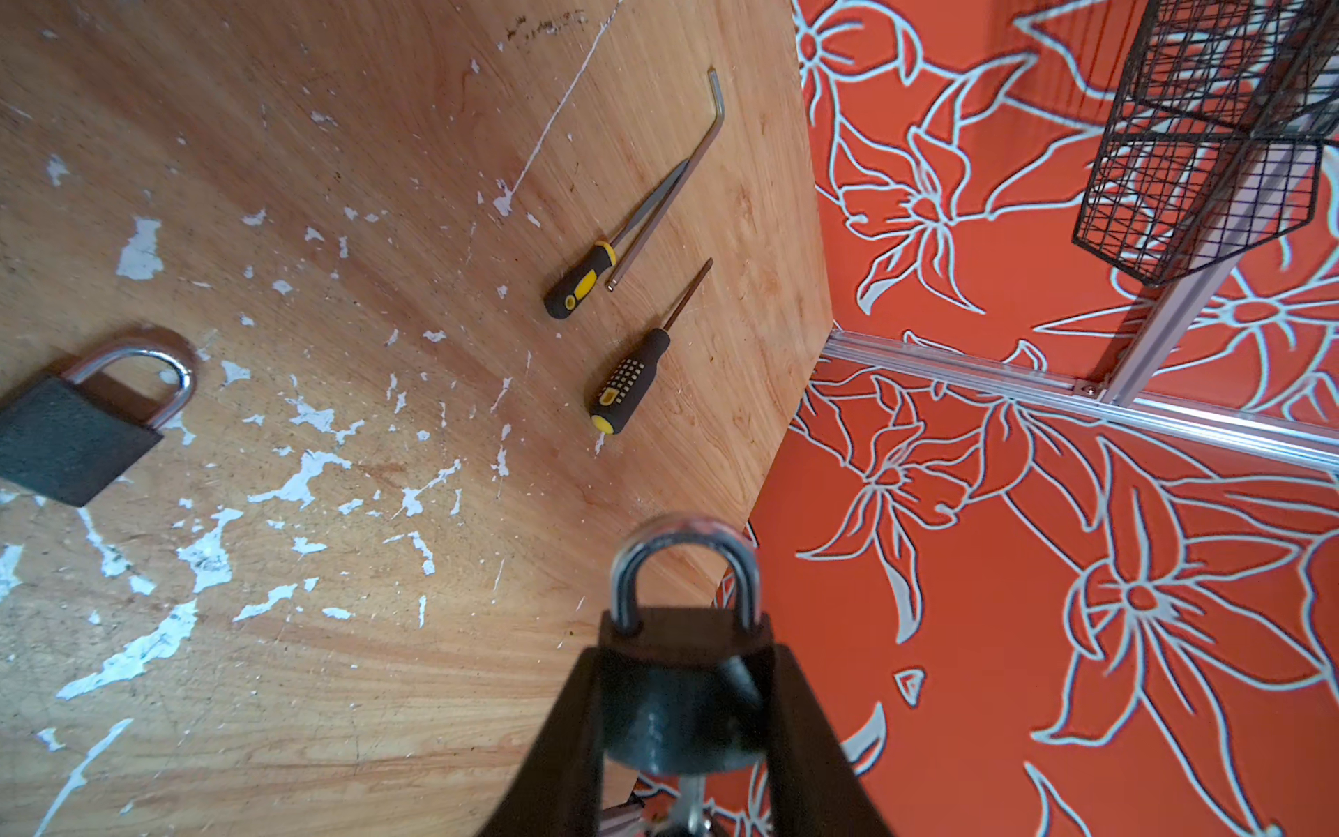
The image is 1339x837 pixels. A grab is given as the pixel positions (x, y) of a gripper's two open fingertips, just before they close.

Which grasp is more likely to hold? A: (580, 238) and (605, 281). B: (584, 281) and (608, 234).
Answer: A

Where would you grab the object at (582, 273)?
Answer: [[585, 232], [606, 280]]

